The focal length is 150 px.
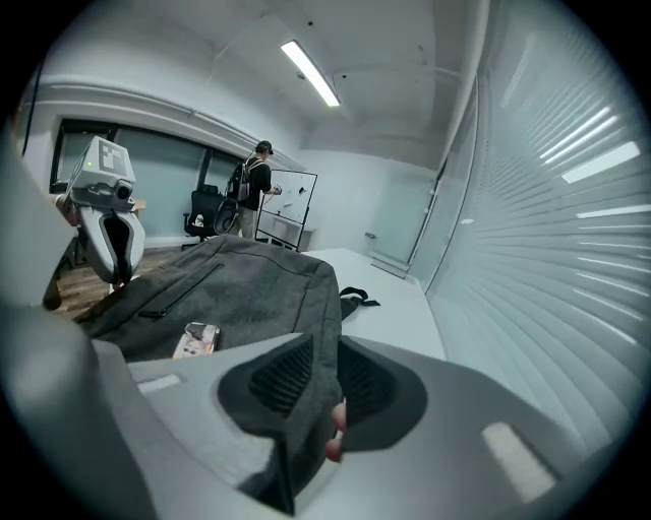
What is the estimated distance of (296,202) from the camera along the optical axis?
278.8cm

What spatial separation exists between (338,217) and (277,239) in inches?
60.32

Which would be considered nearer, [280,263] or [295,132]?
[280,263]

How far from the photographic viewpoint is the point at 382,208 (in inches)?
108.52

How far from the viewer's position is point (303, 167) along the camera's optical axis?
3530mm

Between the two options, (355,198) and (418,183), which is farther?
(355,198)

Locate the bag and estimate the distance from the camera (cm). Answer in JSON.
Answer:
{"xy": [245, 279], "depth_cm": 26.4}

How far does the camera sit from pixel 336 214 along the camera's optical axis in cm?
322.0

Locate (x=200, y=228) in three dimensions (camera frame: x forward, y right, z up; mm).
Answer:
(1943, -1897, 461)

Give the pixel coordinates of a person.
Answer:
(260, 188)

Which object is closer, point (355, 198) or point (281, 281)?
point (281, 281)

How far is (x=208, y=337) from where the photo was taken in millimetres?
143

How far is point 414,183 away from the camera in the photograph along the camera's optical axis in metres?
2.440

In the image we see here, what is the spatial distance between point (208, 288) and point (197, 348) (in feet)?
0.414

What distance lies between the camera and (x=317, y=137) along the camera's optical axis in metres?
3.309

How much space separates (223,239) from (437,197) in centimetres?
193.2

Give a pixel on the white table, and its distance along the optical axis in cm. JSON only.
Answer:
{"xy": [392, 301], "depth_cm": 50.9}

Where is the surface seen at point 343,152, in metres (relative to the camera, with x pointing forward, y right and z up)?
(3.042, 0.397, 2.369)

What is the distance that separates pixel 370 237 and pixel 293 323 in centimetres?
286.3

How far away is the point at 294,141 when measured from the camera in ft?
10.856
